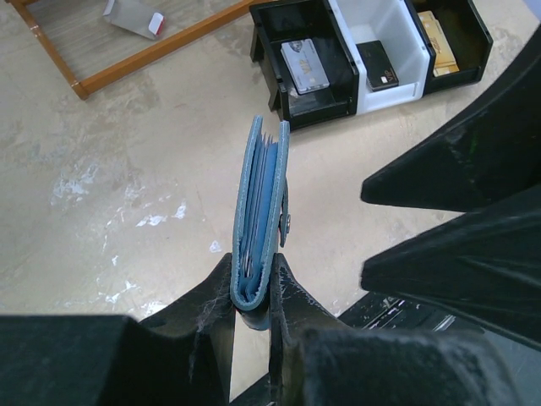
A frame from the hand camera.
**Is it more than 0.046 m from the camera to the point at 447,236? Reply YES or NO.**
YES

